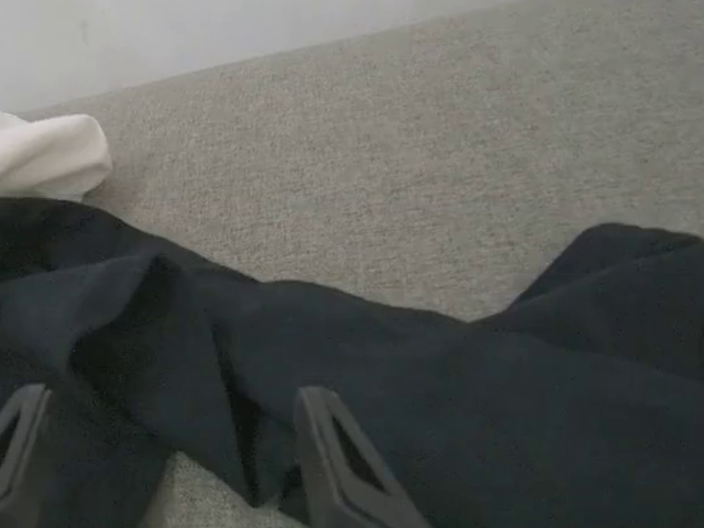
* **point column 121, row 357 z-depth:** 16.2 centimeters.
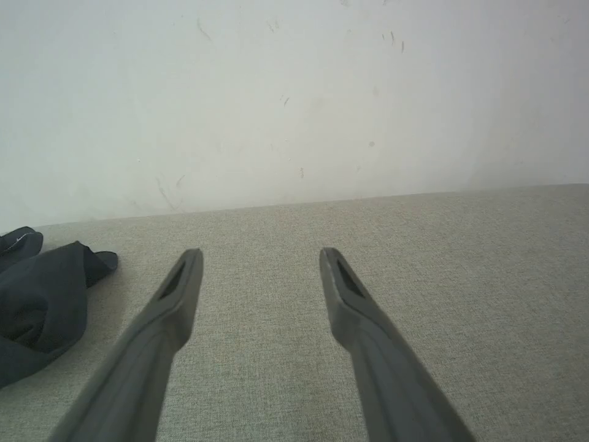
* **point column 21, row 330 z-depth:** 19.8 centimeters.
